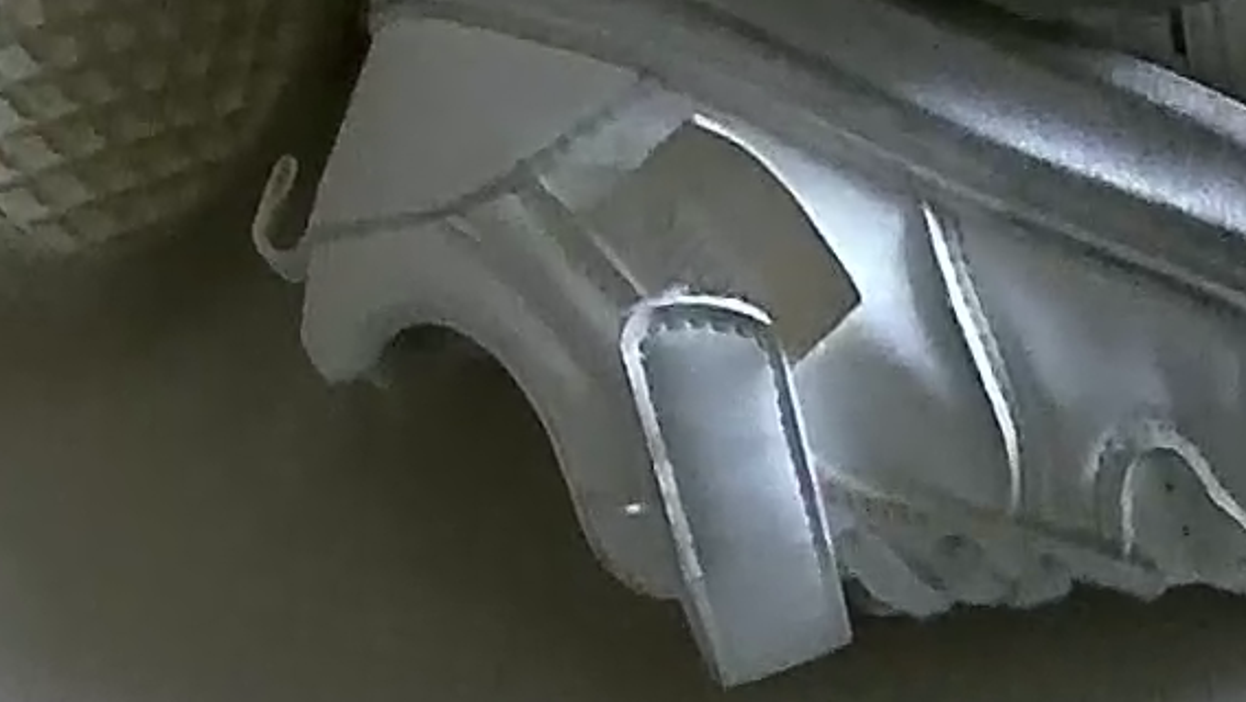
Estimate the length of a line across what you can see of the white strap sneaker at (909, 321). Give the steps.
Physical size ~ 10.7 cm
Opposite edges: (727, 680), (1054, 40)
Size in pixels = sqrt((1054 - 727)**2 + (680 - 40)**2) = 719 px
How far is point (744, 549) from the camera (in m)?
0.236
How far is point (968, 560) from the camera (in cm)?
24.8
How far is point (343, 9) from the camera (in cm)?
30.2
